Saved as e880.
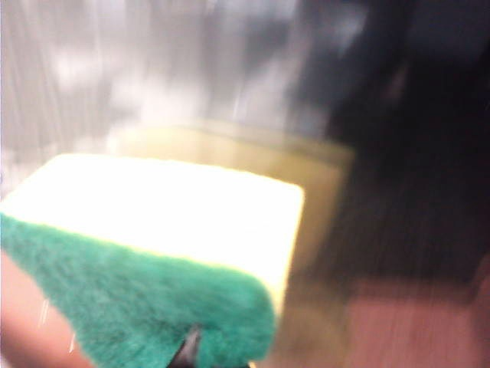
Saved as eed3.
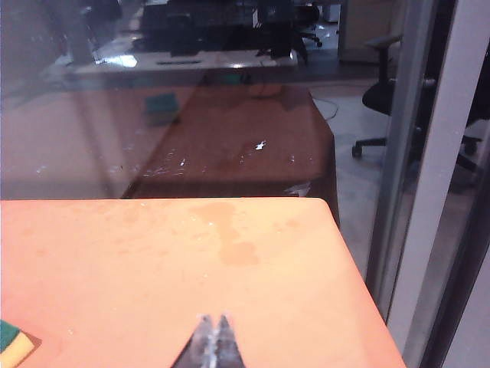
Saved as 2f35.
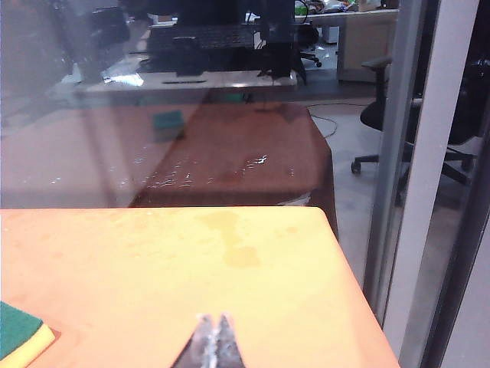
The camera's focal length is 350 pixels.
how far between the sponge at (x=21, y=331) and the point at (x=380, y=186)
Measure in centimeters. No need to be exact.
about 51 cm
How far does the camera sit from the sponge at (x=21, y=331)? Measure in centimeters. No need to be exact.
about 30 cm
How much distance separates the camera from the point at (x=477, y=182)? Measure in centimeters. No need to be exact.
about 48 cm
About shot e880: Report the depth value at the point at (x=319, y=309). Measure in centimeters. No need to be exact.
about 45 cm
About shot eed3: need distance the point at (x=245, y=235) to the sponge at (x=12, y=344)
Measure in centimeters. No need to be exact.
about 24 cm
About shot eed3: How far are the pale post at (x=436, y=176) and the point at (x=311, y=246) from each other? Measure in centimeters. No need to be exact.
about 16 cm
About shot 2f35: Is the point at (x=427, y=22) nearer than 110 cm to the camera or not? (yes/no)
yes
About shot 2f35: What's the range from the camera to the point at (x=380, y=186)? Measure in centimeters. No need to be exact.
about 58 cm
